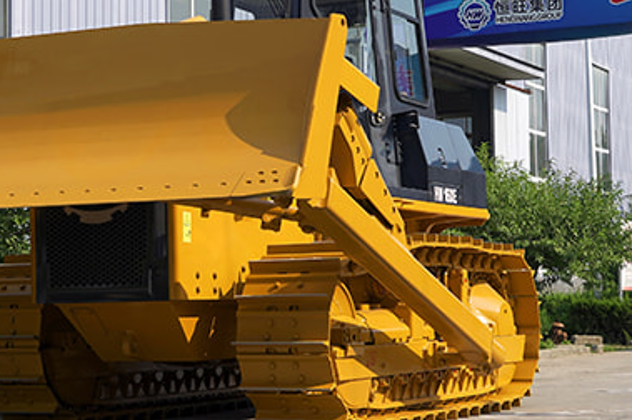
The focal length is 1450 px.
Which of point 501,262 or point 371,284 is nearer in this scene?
point 371,284

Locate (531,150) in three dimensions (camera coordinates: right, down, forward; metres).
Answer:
(5.77, -1.61, 40.06)

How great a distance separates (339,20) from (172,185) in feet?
5.31

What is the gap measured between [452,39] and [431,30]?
0.59 meters

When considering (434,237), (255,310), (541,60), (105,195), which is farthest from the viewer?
(541,60)

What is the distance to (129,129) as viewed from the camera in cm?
953

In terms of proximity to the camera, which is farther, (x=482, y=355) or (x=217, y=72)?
(x=482, y=355)

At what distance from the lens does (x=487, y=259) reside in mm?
14446

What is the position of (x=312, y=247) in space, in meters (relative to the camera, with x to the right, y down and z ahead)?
(-0.03, 0.30, 11.75)

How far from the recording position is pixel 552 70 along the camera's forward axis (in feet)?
136

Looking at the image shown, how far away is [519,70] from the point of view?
36.3 m

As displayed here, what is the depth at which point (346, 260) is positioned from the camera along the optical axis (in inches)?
446

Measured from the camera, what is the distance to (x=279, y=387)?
10.9m

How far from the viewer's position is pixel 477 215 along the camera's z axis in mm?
14108

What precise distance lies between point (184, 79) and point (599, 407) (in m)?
6.75

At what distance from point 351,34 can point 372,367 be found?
9.22 ft

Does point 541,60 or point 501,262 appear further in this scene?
point 541,60

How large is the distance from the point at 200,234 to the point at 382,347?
71.5 inches

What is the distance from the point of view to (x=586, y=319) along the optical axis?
3451 cm

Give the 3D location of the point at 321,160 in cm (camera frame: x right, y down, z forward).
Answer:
(3, -31, 923)

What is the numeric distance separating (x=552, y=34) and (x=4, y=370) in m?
16.9

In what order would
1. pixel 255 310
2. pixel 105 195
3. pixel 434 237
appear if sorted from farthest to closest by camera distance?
1. pixel 434 237
2. pixel 255 310
3. pixel 105 195

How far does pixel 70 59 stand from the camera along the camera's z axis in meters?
9.92
